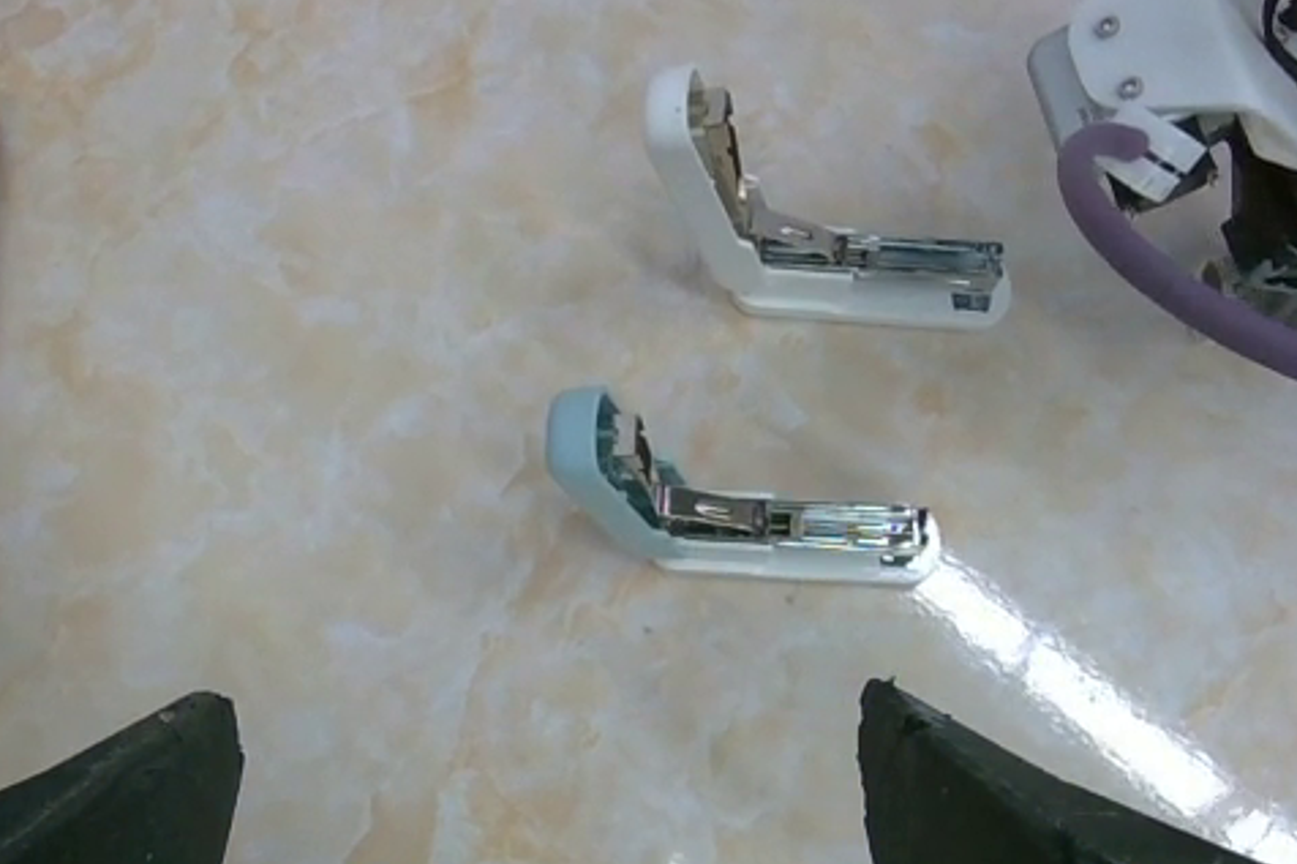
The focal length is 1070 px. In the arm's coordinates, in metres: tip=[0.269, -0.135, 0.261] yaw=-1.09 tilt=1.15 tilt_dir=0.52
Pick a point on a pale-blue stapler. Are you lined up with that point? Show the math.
Pale-blue stapler: at (739, 497)
Spot straight below the gripper: (617, 818)
Gap right in the image ≈ 0.047 m
Gap up in the image ≈ 0.107 m
Image right, in the arm's axes = (cos(yaw), sin(yaw)) = (cos(-1.09), sin(-1.09)) = (0.462, -0.887)
Image up, in the arm's axes = (-sin(yaw), cos(yaw)) = (0.887, 0.462)
Move = gap right × image right + gap up × image up = 0.047 × (0.462, -0.887) + 0.107 × (0.887, 0.462) = (0.117, 0.008) m
New position = tip + move = (0.269, -0.135) + (0.117, 0.008) = (0.386, -0.127) m
Length of the move = √(0.117² + 0.008²) = 0.117 m
Lined up (within 0.02 m)? 0.117 ≥ 0.02, so no
